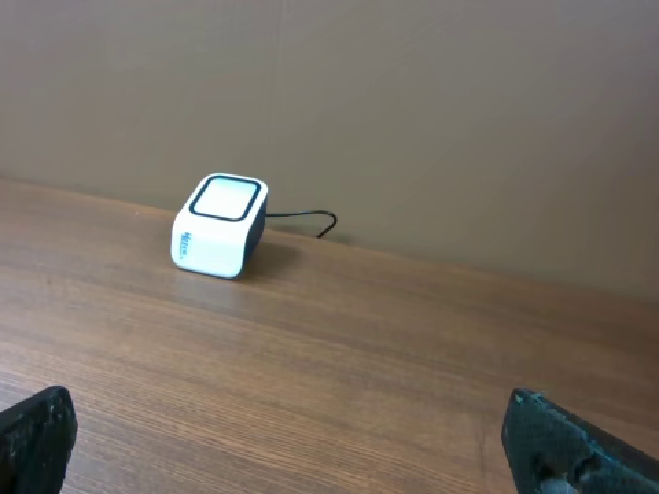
more remote of the spot at column 2, row 343 and the spot at column 102, row 439: The spot at column 2, row 343
the scanner near column 218, row 227 depth (from camera): 49.5 centimetres
camera depth of the spot at column 460, row 159: 59.9 centimetres
